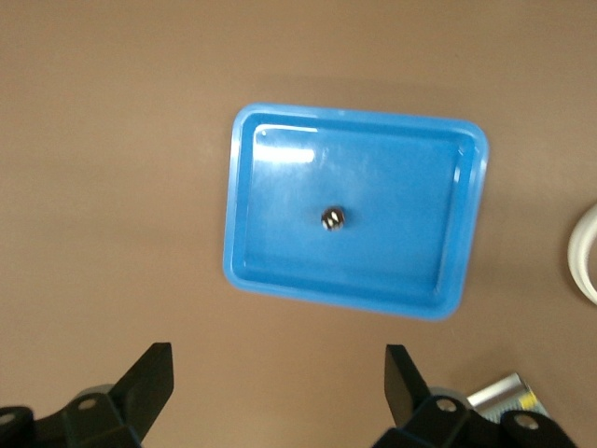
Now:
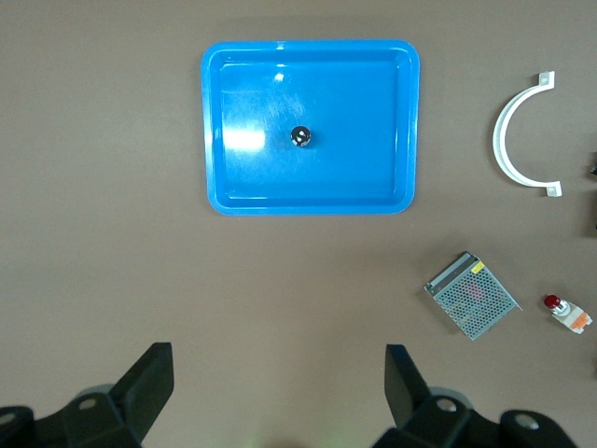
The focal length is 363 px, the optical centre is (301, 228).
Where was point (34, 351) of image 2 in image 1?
[32, 390]
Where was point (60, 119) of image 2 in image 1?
[85, 162]
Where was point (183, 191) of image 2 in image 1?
[199, 254]
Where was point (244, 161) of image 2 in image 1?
[268, 233]
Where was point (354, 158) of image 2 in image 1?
[394, 246]
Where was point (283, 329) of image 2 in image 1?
[287, 418]
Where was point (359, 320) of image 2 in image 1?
[375, 426]
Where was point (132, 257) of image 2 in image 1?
[139, 313]
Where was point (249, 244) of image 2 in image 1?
[262, 321]
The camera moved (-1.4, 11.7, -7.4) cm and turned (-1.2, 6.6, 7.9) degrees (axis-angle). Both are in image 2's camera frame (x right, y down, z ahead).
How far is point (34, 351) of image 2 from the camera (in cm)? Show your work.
Match in image 1: (32, 390)
Lens distortion: small
Corrected for the turn = (32, 390) rotated by (1.2, -6.6, -7.9) degrees = (-8, 437)
Shift in y = 437 - 351 = 86 px
Pixels from centre = 437 - 228 = 209 px
Depth = (focal length × move down - pixels from centre × move ahead) / shift = (363 × 11.7 - 209 × (-7.4)) / 86 = (4247.1 - (-1546.6)) / 86 = 5793.7 / 86 = 67.4 cm
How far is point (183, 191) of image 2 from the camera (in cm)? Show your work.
Match in image 1: (199, 254)
Lens distortion: small
Corrected for the turn = (199, 254) rotated by (1.2, -6.6, -7.9) degrees = (157, 265)
Shift in y = 265 - 191 = 74 px
Pixels from centre = 265 - 228 = 37 px
Depth = (focal length × move down - pixels from centre × move ahead) / shift = (363 × 11.7 - 37 × (-7.4)) / 74 = (4247.1 - (-273.8)) / 74 = 4520.9 / 74 = 61.1 cm
